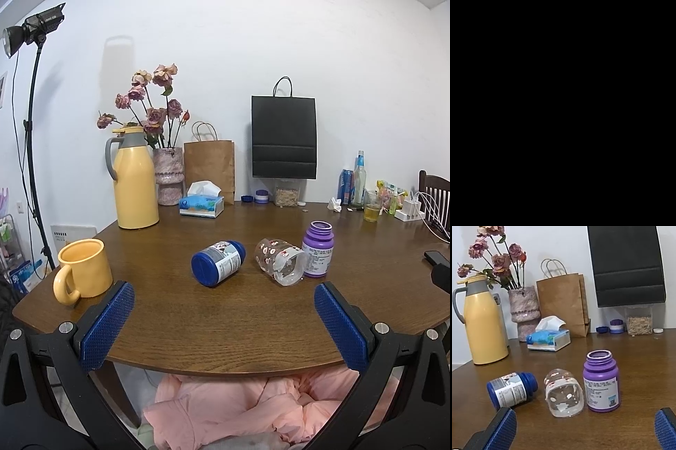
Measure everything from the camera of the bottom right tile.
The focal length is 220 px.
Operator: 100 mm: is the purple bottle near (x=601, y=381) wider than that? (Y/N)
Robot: N
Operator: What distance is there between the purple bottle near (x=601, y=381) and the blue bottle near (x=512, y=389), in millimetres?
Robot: 176 mm
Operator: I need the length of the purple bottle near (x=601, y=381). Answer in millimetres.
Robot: 110 mm
